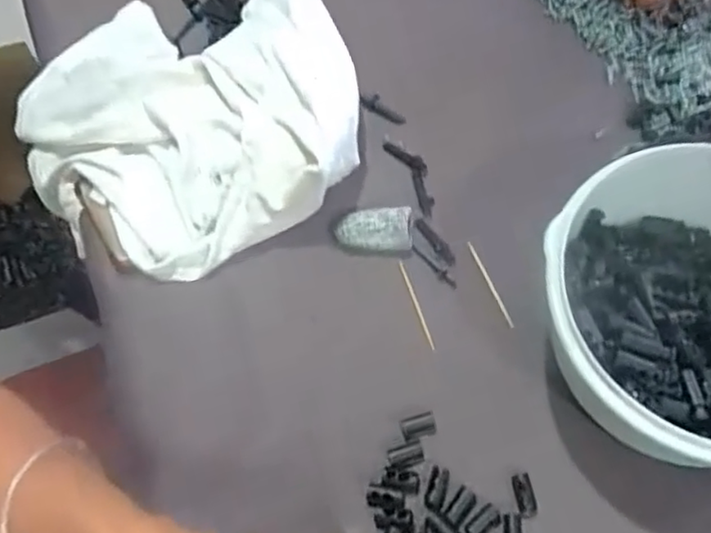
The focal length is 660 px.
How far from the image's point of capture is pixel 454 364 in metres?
0.366

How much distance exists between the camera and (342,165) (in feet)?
1.331

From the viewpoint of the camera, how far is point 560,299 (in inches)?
11.84

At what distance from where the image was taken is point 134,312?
1.387 ft

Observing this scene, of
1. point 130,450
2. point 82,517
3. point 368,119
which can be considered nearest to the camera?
point 82,517

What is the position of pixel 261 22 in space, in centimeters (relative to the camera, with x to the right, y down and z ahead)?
(-6.1, -16.2, 44.3)

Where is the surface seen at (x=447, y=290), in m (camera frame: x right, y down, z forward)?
(0.056, 0.014, 0.388)

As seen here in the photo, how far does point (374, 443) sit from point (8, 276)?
2.158 ft

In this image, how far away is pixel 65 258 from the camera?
0.870 m

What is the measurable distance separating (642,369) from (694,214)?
0.142 metres

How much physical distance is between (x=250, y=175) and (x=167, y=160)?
0.233 ft

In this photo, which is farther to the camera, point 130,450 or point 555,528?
point 130,450

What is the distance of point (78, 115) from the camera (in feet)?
1.479

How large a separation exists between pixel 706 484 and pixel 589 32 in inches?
12.44

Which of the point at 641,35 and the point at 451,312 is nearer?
the point at 451,312

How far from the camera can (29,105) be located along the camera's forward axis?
1.558 ft

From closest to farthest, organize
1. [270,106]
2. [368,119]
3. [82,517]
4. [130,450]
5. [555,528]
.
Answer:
[82,517] → [555,528] → [130,450] → [270,106] → [368,119]

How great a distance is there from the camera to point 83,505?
289mm

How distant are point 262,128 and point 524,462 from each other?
241mm

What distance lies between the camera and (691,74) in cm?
42.9

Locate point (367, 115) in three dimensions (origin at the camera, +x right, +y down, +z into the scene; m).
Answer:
(0.010, -0.102, 0.446)

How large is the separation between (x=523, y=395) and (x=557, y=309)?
0.230 ft

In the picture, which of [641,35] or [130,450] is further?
[641,35]
